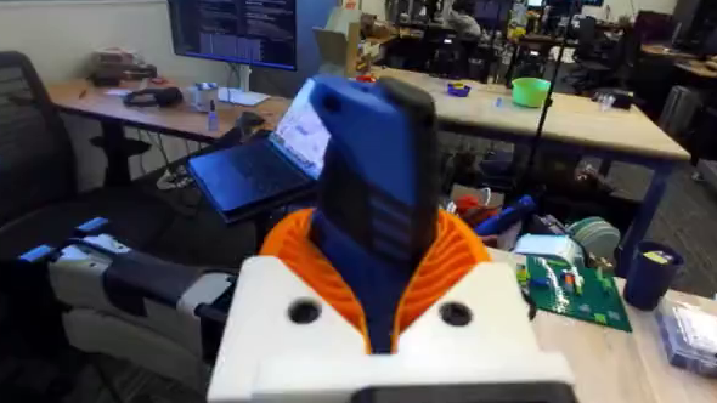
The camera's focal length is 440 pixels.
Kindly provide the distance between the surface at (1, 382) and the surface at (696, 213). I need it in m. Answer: about 3.844 metres
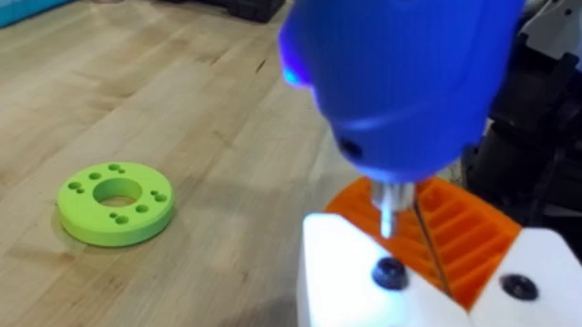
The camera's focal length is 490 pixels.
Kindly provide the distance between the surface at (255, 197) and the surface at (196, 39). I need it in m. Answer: about 0.362 metres
